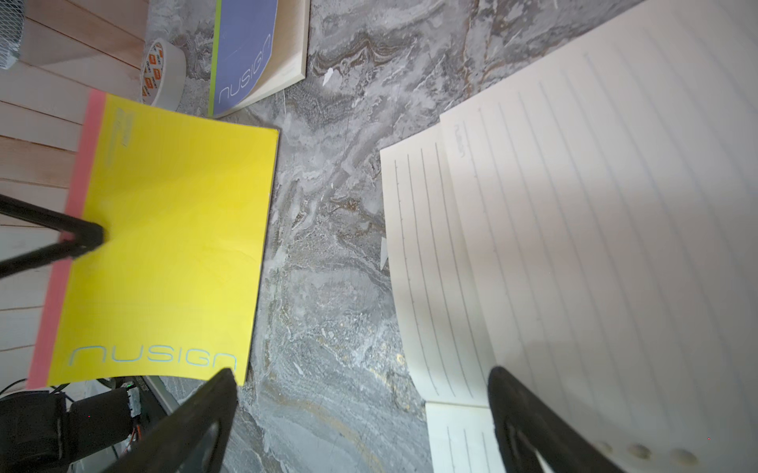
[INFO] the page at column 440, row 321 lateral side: Right
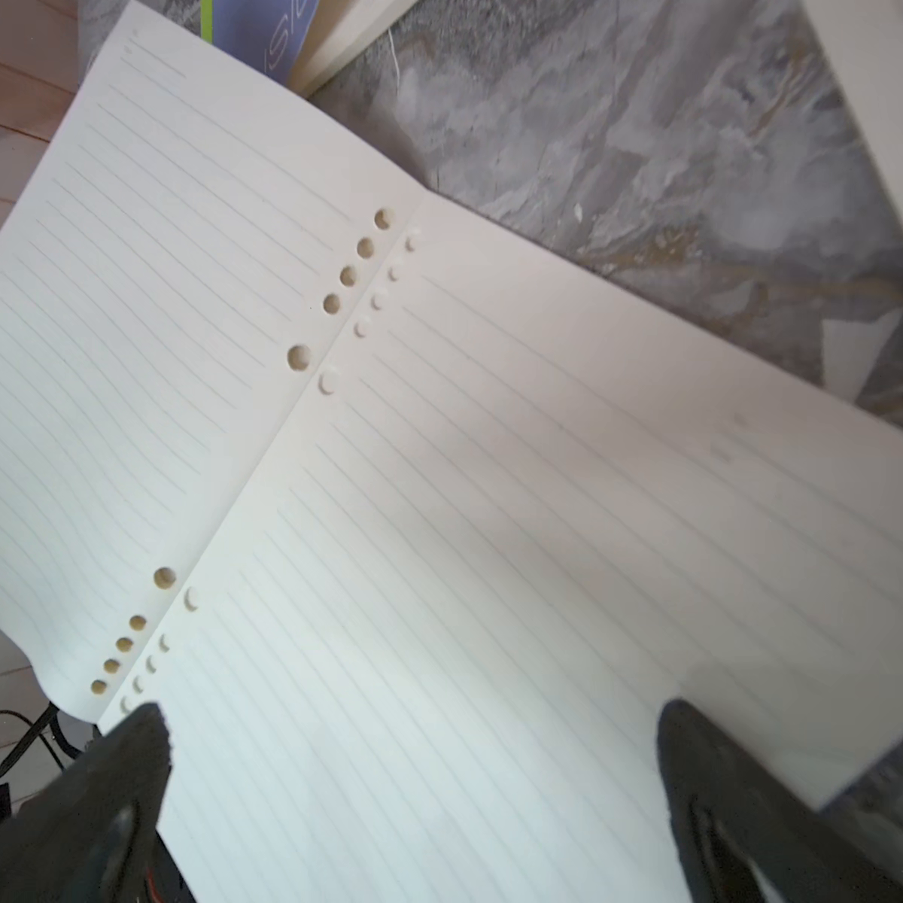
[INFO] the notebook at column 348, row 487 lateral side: Left
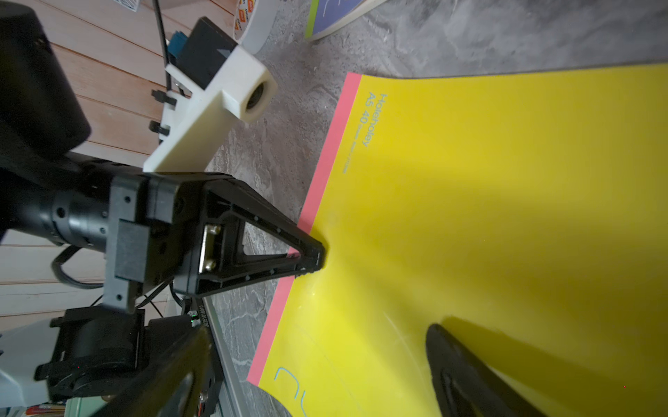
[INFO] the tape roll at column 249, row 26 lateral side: Left
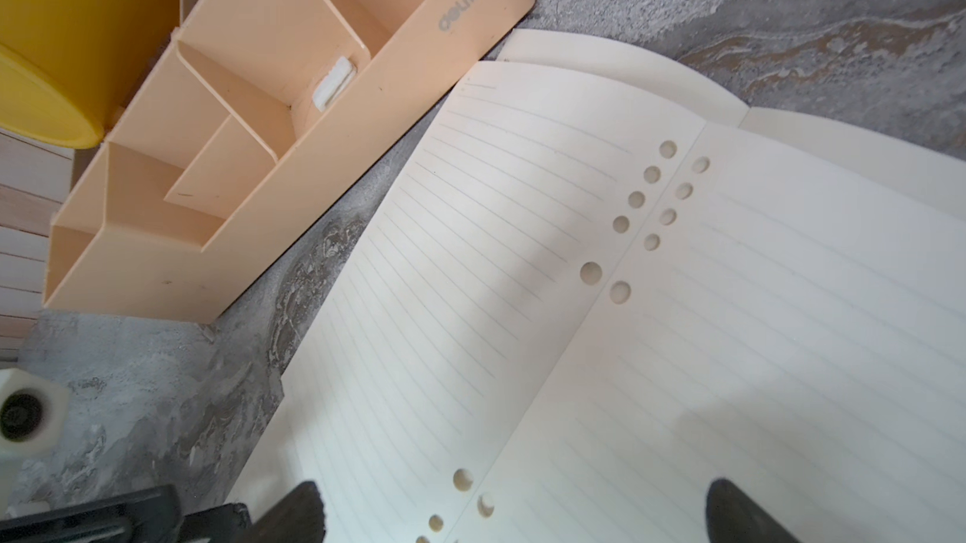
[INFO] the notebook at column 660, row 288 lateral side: Right
